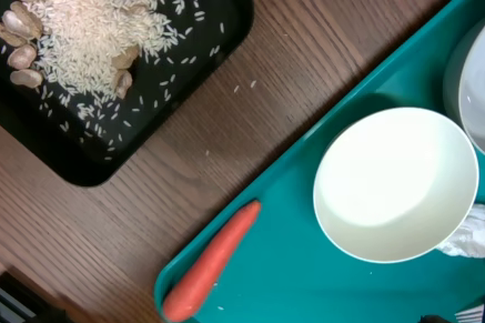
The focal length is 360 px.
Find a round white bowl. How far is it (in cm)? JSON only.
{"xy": [397, 182], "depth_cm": 30.1}
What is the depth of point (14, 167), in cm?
30.4
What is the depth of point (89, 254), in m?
0.336
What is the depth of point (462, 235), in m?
0.308
